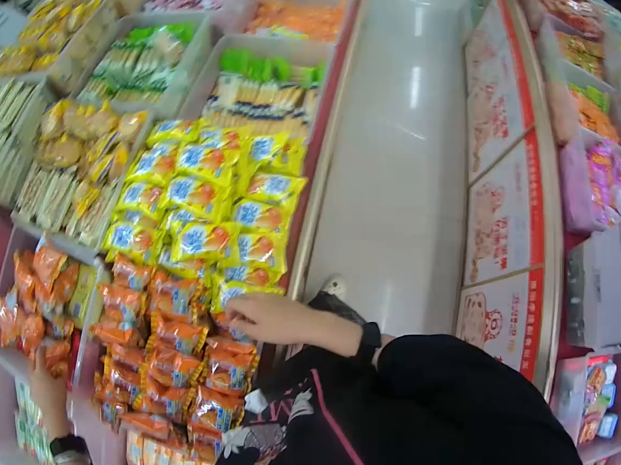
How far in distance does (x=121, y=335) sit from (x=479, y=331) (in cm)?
112.9

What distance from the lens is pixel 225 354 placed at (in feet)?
1.645

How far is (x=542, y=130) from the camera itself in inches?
33.29

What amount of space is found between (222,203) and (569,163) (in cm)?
89.8

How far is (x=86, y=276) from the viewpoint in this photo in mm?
540

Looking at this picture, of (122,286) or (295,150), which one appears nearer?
(122,286)

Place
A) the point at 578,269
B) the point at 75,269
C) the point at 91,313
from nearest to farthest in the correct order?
the point at 91,313 < the point at 75,269 < the point at 578,269

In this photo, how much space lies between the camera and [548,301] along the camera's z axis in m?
0.692

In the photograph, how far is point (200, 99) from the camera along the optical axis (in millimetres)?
719

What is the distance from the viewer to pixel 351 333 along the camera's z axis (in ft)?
1.247

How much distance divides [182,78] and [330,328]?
2.016 feet

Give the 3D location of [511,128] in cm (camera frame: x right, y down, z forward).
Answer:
(77.9, -40.6, 107.9)

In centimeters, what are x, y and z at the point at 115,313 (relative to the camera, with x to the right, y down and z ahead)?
(-32.5, 13.6, 47.2)

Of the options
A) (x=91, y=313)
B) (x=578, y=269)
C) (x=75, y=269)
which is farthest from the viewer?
(x=578, y=269)

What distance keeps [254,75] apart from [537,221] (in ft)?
3.019

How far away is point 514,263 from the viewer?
3.119 feet

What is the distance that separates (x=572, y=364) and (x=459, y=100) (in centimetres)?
157.7

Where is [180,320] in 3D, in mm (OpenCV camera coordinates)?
(-202, 138, 477)

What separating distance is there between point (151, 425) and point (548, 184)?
112.0 cm

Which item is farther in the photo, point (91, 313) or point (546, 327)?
point (546, 327)

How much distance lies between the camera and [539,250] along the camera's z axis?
0.814 metres

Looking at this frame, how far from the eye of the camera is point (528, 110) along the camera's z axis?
945 mm

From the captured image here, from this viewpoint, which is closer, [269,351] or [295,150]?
[295,150]
